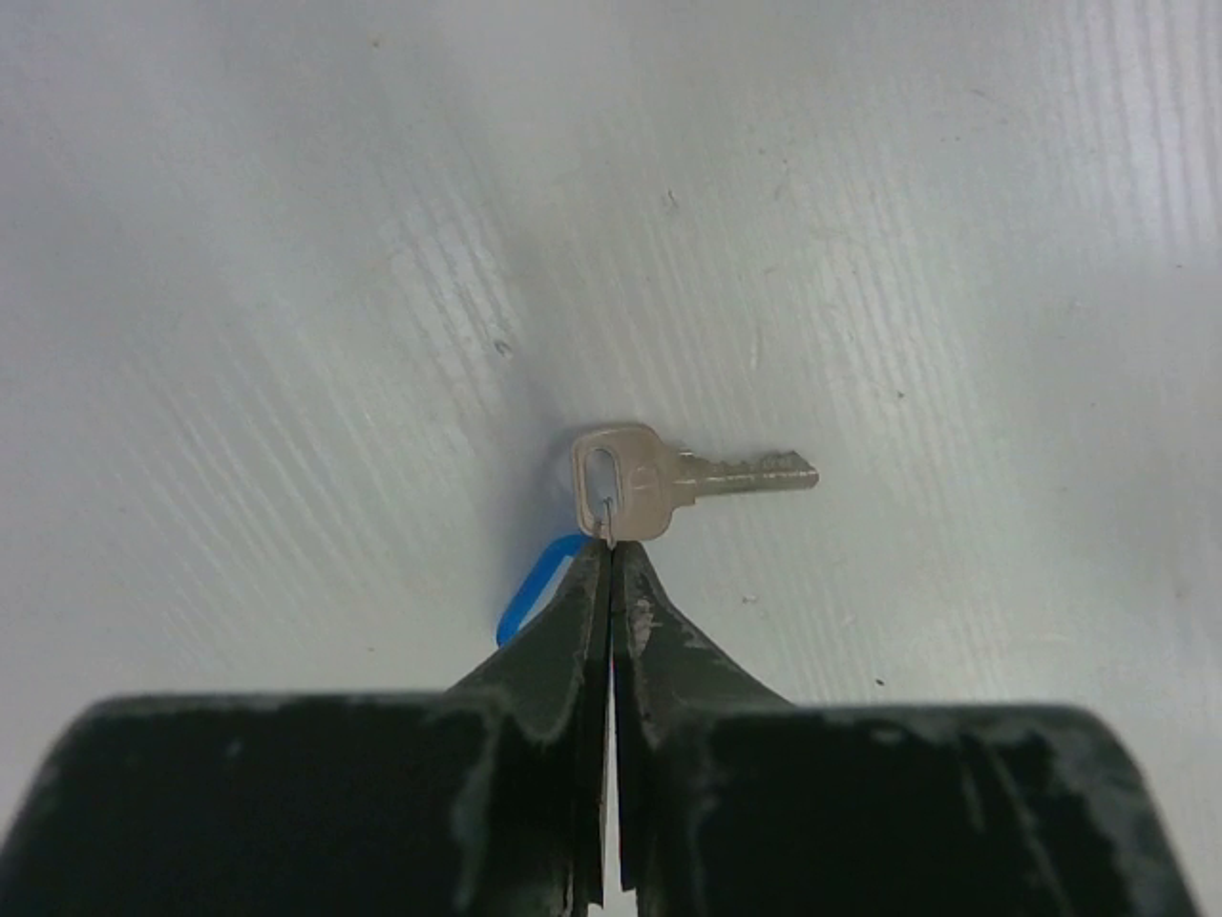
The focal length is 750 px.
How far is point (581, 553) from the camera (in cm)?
13.3
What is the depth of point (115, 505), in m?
0.161
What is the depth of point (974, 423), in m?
0.159
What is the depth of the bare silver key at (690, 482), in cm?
16.2
